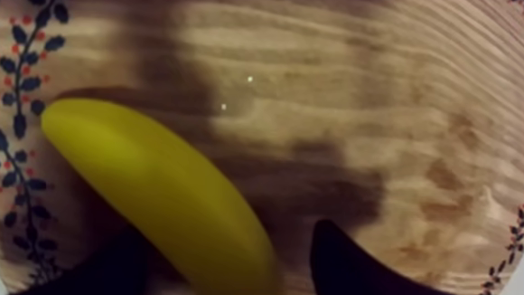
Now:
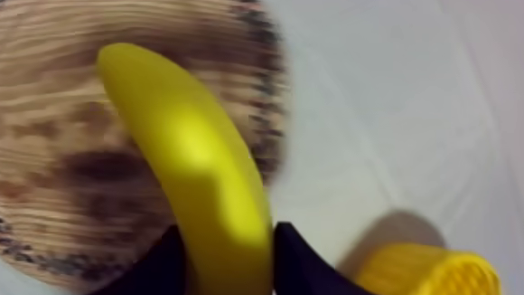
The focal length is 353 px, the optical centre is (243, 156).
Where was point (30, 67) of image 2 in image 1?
[230, 81]
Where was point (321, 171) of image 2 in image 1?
[522, 278]
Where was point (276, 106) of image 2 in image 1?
out of view
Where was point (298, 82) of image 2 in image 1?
out of view
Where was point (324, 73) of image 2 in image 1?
out of view
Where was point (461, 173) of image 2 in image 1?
out of view
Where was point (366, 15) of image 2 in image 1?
out of view
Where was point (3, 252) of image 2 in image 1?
out of view
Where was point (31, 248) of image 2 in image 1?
out of view
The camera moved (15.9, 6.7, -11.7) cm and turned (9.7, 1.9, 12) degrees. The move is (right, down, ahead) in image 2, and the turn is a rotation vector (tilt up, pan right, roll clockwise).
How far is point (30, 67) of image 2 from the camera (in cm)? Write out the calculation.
Same point in image 1: (230, 81)
Lens distortion: too large to triangulate
Depth by eye: about 23.7 cm
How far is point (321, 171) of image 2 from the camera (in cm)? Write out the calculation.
Same point in image 1: (522, 278)
Lens distortion: too large to triangulate
Depth by eye: about 30.5 cm
